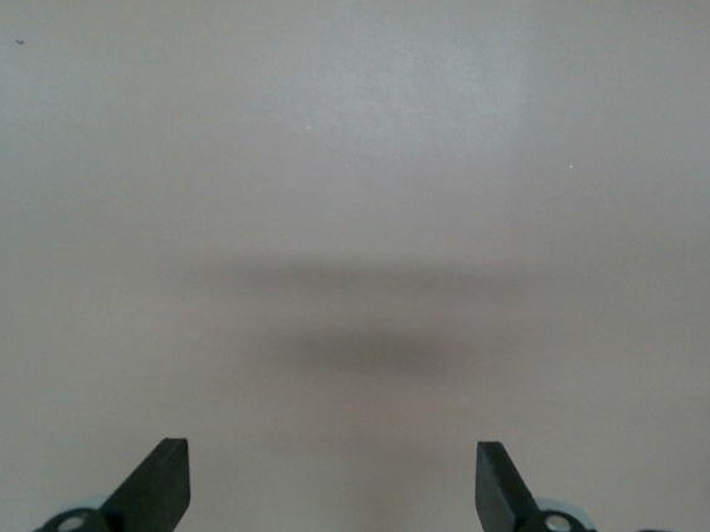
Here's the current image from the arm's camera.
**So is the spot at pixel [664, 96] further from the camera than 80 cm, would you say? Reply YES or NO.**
NO

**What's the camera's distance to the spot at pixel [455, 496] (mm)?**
576 mm

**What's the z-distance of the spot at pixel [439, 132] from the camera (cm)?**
50 cm

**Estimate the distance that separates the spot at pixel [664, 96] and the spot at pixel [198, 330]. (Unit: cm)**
55 cm

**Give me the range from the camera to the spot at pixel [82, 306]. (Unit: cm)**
56 cm

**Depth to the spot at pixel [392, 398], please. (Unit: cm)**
56 cm

